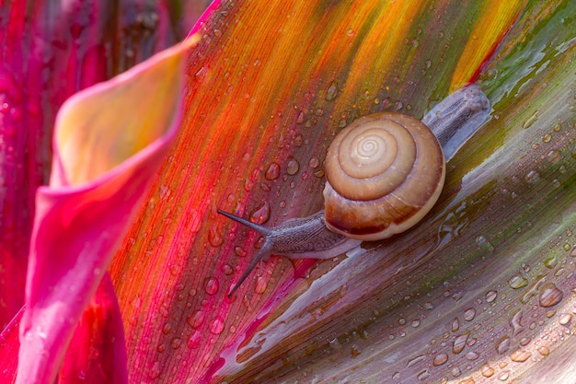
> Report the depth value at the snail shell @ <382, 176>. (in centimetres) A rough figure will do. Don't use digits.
Thirteen centimetres.
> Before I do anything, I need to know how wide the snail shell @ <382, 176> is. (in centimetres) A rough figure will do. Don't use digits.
Two centimetres.
